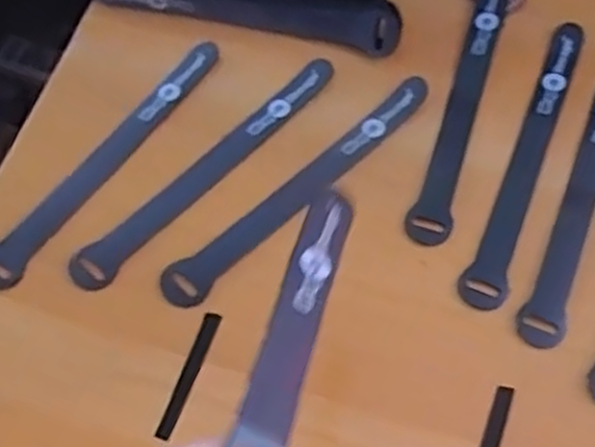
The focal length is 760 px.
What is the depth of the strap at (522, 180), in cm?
45.6
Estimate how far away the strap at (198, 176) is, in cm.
45.5
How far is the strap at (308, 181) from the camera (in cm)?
44.8
